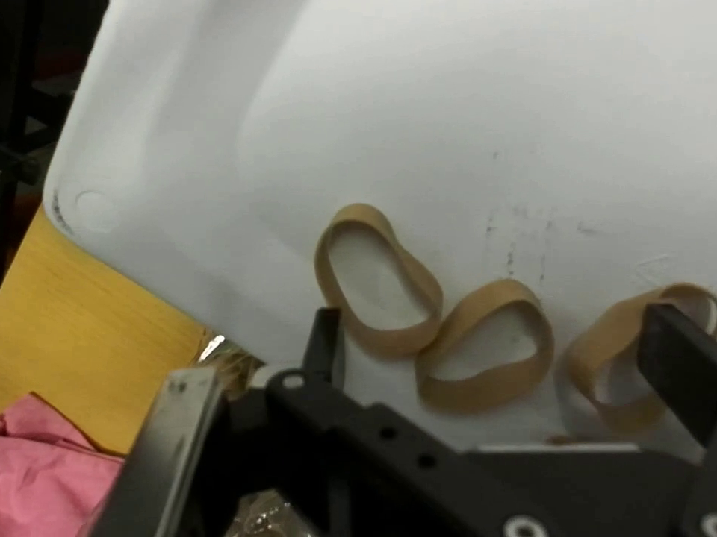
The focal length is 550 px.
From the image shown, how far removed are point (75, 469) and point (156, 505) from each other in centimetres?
45.8

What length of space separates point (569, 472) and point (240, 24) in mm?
131

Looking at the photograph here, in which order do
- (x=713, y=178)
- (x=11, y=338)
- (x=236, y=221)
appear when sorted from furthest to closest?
1. (x=11, y=338)
2. (x=236, y=221)
3. (x=713, y=178)

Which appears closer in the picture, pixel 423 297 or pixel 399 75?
pixel 399 75

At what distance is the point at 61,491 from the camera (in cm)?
46.5

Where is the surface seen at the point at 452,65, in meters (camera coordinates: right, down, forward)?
(0.024, -0.053, 0.141)

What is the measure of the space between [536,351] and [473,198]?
0.187ft

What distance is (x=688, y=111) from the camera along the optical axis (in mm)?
136

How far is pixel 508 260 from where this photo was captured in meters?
0.163

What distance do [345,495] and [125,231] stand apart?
0.118m

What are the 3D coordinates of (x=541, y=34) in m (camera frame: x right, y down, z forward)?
(0.046, -0.058, 0.134)

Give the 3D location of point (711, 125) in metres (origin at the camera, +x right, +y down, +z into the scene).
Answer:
(0.092, -0.037, 0.136)

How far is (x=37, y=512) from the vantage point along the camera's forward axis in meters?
0.462

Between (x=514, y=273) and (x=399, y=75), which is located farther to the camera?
(x=514, y=273)

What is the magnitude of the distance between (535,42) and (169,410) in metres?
0.119

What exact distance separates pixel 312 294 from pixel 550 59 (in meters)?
0.098

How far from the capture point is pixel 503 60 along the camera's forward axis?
0.454ft

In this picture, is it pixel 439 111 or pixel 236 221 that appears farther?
pixel 236 221

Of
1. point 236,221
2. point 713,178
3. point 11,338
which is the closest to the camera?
point 713,178

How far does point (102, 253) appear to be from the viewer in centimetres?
18.0

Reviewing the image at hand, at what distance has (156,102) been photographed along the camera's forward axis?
0.158 metres

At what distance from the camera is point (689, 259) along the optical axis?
0.154 m

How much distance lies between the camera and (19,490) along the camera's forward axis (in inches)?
18.57
